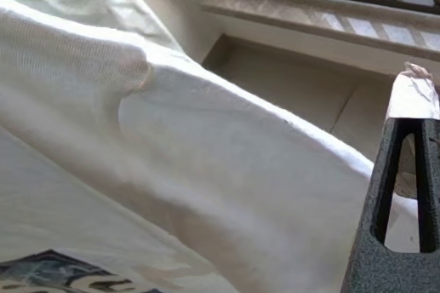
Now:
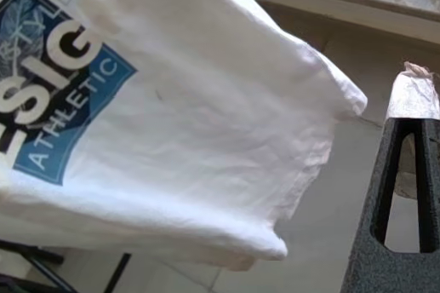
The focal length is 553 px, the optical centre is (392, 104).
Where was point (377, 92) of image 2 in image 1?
hidden
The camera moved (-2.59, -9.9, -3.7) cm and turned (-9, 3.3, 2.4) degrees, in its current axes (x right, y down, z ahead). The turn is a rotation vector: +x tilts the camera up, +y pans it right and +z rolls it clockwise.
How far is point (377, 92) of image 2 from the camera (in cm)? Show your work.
Same point in image 1: hidden, so can't triangulate
Estimated depth ~ 152.1 cm
